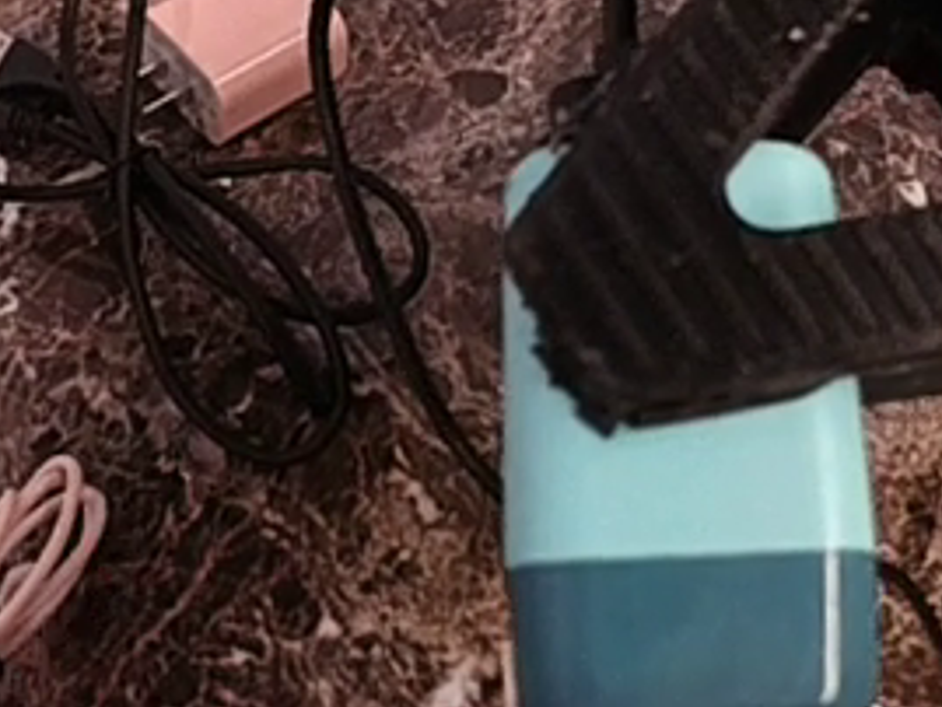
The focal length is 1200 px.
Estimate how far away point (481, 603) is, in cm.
26.8
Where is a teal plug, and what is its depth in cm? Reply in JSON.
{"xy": [684, 561], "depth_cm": 8.1}
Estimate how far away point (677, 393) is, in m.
0.080
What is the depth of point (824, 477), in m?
0.082
